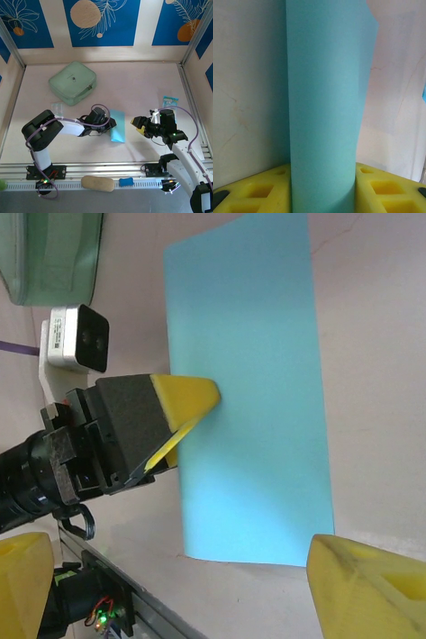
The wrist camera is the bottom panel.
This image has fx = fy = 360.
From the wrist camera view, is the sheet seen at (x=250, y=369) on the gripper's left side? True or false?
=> False.
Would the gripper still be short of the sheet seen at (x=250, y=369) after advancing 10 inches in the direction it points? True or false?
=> False.
